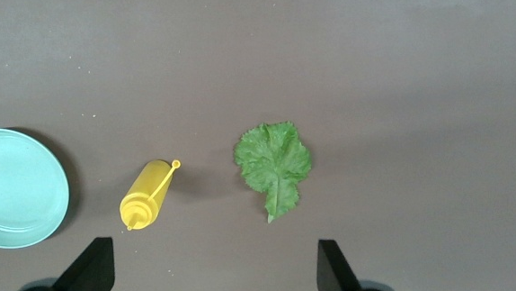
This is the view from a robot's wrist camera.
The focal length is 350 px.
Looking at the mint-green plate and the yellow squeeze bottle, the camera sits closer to the yellow squeeze bottle.
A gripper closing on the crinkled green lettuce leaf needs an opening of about 0.110 m.
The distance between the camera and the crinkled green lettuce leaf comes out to 0.563 m.
